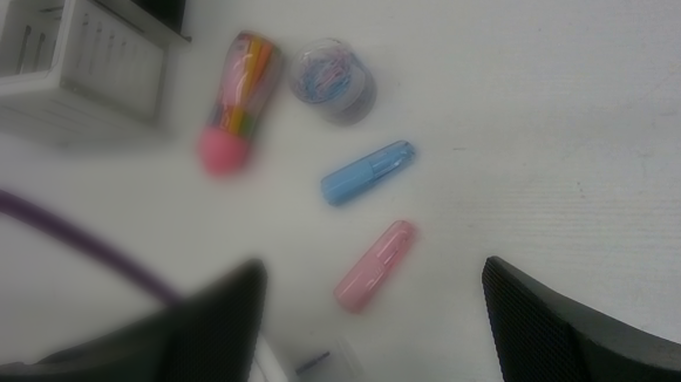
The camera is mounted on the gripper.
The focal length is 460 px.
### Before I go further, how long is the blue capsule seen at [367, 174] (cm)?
8 cm.

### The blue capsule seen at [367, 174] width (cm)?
2 cm.

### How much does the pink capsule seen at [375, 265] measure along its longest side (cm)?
8 cm.

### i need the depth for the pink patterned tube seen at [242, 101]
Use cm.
41 cm.

